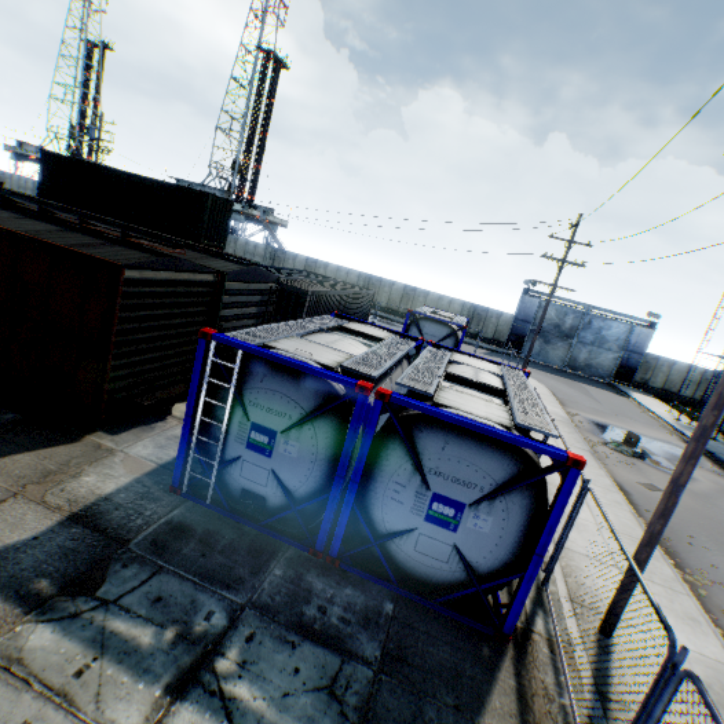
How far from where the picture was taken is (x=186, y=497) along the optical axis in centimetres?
767

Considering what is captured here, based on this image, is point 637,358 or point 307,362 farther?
point 637,358

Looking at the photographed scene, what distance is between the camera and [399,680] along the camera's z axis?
5463 millimetres

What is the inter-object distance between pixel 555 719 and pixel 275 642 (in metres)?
3.62

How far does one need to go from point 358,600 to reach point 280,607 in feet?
3.96

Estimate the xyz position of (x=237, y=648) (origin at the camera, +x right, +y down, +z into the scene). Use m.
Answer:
(-1.50, 3.44, 5.24)

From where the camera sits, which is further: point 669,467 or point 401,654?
point 669,467

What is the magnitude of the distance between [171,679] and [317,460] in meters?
3.27

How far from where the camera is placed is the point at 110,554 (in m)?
6.05

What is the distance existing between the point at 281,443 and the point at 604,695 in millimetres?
5738

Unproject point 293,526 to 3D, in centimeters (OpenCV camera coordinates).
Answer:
(-122, 293, 779)

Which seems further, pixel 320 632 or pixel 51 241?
pixel 51 241

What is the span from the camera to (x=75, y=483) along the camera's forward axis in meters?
7.23

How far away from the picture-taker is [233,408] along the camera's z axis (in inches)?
284

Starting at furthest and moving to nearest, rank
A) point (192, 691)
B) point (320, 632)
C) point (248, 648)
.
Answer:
point (320, 632), point (248, 648), point (192, 691)

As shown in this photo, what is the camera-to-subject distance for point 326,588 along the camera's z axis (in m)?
6.59

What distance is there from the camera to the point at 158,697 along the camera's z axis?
14.7 feet

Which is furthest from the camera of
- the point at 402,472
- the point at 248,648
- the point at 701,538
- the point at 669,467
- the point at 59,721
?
the point at 669,467

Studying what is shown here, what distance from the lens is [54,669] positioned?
4.43m

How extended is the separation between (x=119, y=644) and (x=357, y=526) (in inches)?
140

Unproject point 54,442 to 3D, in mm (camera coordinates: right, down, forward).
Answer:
(-5839, 1531, 8172)

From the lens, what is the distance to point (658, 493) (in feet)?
50.8

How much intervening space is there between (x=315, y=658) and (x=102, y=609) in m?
2.66
